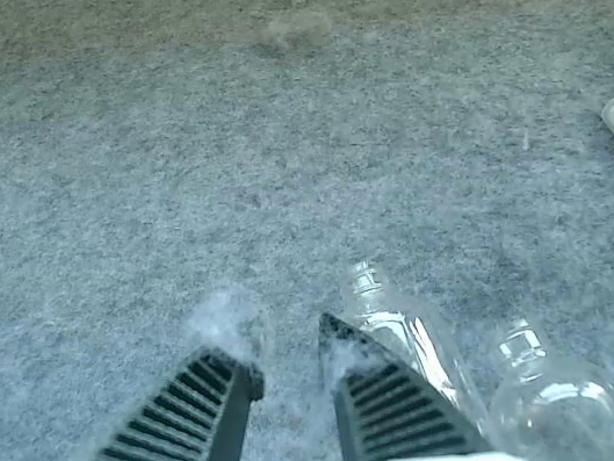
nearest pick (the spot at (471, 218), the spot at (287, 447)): spot at (287, 447)
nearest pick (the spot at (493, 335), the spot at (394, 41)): spot at (493, 335)
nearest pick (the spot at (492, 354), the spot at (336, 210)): spot at (492, 354)
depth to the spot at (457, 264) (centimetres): 22
